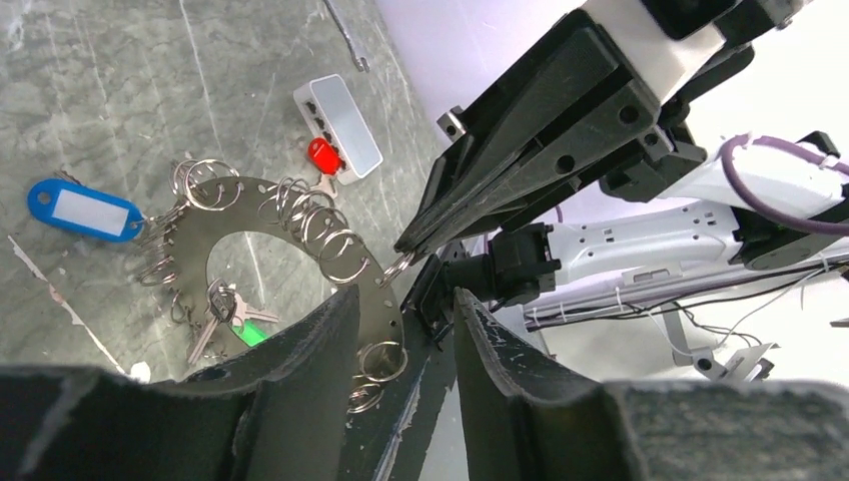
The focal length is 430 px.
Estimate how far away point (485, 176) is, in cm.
19.1
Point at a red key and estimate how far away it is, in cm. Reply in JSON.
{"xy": [322, 154], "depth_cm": 40.2}
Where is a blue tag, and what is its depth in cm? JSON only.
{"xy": [69, 205], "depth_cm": 20.8}
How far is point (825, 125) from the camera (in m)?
0.616
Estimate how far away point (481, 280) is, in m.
0.539
